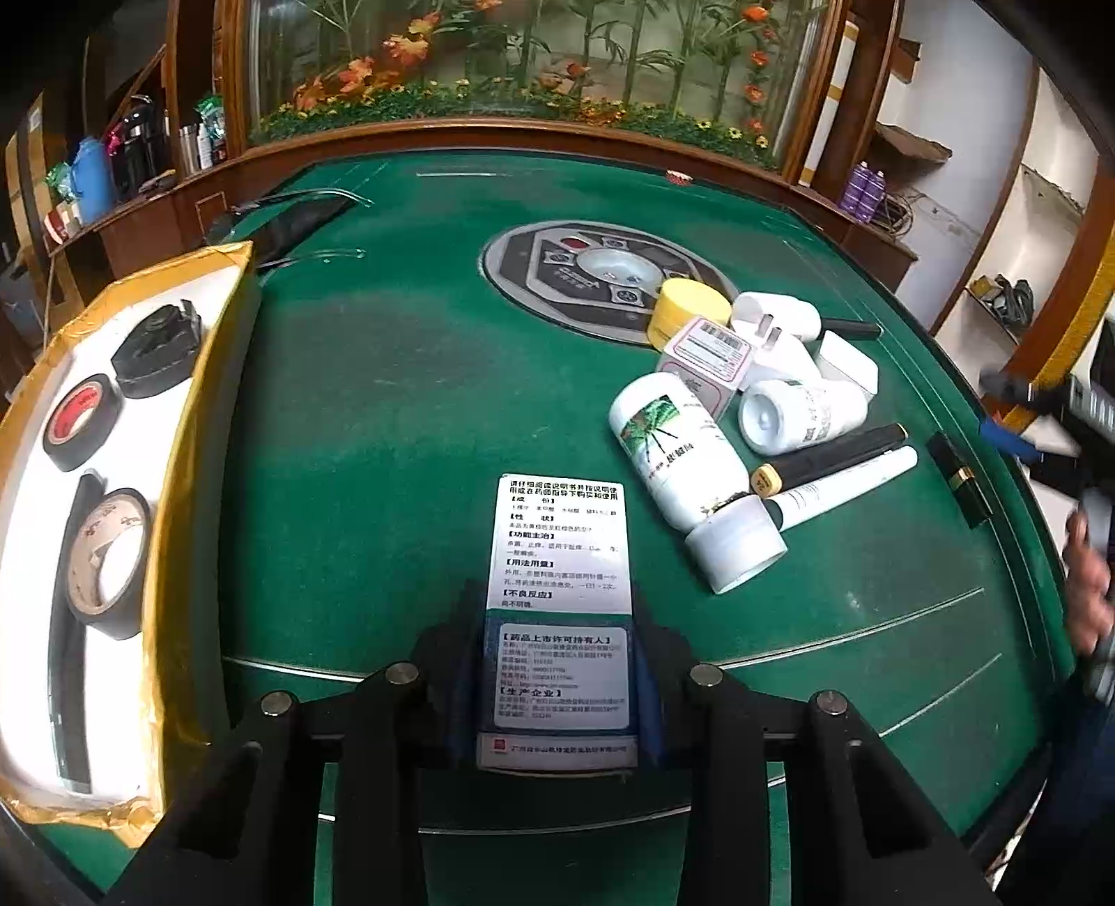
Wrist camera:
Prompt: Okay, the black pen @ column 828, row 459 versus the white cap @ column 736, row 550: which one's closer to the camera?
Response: the white cap

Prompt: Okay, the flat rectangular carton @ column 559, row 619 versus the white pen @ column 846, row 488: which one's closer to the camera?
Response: the flat rectangular carton

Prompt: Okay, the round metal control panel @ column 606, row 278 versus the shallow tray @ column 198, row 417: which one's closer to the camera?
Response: the shallow tray

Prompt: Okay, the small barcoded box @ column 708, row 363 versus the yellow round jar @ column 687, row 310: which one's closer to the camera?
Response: the small barcoded box

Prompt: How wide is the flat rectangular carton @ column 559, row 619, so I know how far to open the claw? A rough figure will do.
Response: roughly 3cm

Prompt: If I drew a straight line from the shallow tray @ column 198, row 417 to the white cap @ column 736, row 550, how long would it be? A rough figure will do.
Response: roughly 18cm

